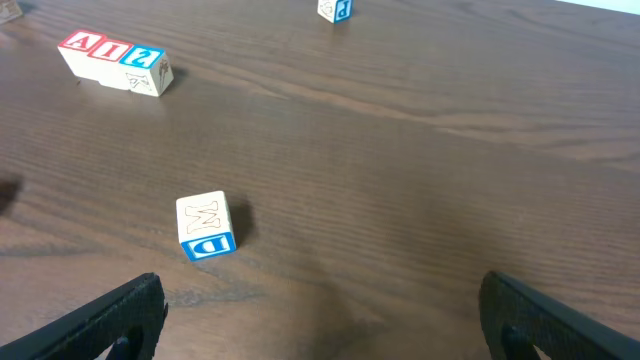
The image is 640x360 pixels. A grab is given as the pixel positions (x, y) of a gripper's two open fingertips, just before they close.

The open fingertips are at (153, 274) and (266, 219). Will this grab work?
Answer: Yes

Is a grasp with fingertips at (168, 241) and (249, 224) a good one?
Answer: Yes

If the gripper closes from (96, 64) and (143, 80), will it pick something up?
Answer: No

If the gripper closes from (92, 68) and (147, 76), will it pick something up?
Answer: No

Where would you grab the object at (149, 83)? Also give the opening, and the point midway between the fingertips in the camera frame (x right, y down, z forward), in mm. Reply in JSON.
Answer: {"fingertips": [[127, 106], [180, 57]], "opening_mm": 78, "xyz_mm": [-148, -90, 297]}

